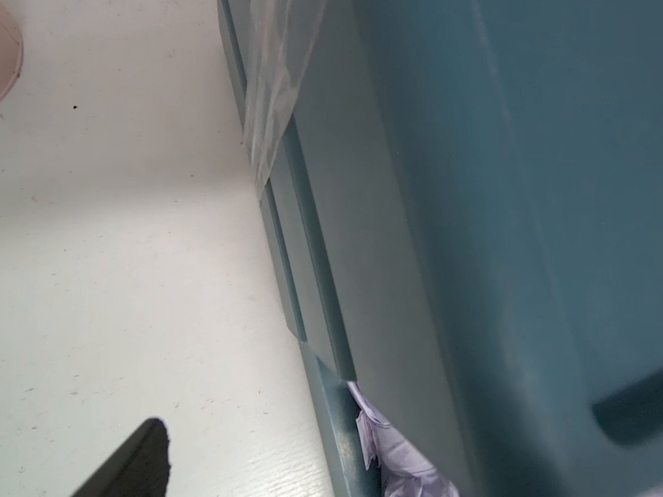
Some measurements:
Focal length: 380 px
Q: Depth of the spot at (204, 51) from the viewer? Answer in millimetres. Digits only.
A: 268
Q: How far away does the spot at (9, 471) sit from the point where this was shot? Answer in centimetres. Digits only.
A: 22.6
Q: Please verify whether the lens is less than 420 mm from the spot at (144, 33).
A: Yes.
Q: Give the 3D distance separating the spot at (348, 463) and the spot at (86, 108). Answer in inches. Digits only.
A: 11.2
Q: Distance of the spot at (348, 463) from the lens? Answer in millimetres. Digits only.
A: 267
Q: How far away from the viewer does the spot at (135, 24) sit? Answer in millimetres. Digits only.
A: 258
